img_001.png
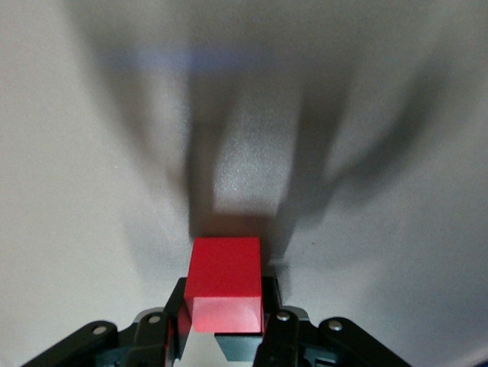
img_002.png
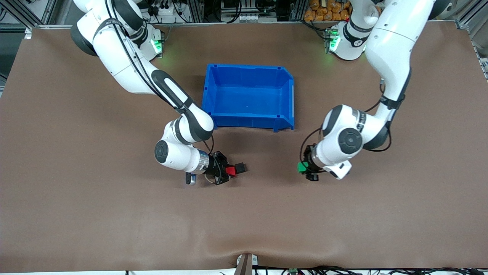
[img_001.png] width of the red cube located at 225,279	34 mm
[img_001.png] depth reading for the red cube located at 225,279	135 mm
